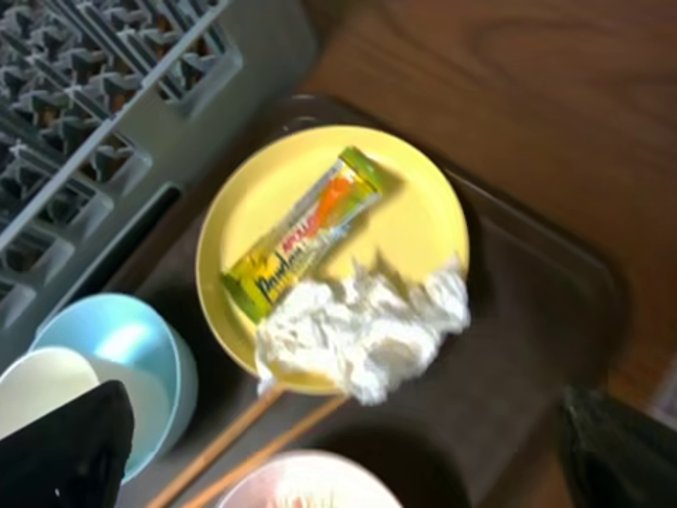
Relative to the light blue bowl at <109, 326>, the gripper is on the right.
In image terms, the vertical direction the round yellow plate at <411, 230> must move to reach the brown tray at <439, 439> is down.
Which way the light blue bowl at <109, 326> moves to reach the brown tray at <439, 439>, left or right in the image: right.
From the camera's view, relative to the round yellow plate at <411, 230>, the light blue bowl at <109, 326> is on the left.
